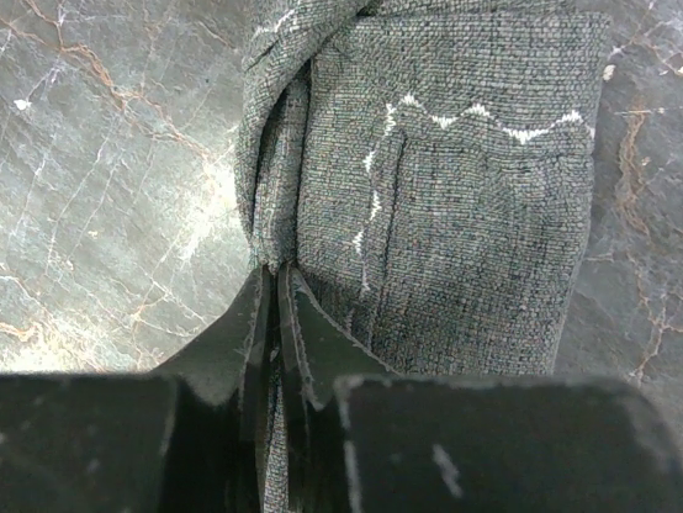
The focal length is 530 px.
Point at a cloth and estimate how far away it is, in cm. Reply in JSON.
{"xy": [423, 57], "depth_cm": 12.8}
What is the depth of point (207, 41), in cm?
16.1
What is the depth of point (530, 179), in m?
0.124
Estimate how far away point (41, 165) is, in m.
0.185
